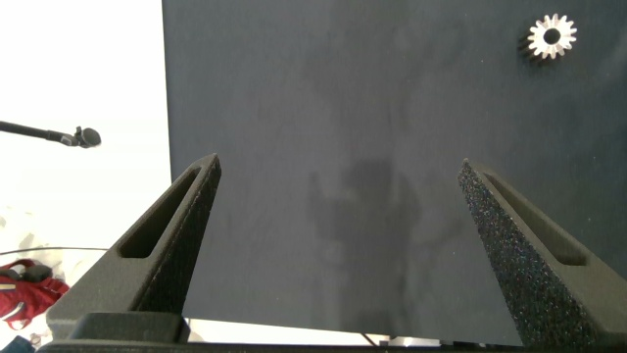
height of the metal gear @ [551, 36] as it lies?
0.9 inches
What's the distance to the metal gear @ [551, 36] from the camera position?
12.4 inches
